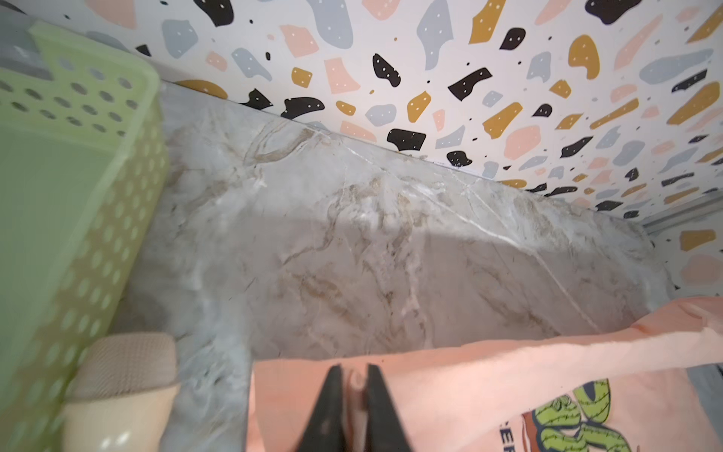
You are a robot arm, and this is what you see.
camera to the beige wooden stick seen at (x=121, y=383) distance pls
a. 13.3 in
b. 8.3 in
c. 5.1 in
c. 5.1 in
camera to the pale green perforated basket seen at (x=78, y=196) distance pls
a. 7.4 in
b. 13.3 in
a. 7.4 in
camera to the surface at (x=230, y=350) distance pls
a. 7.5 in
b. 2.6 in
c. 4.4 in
a. 7.5 in
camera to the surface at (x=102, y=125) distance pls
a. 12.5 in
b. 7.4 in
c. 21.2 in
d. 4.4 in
b. 7.4 in
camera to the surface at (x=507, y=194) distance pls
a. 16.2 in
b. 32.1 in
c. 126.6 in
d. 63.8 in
a. 16.2 in
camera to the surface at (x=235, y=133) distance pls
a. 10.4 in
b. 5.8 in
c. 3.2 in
a. 10.4 in
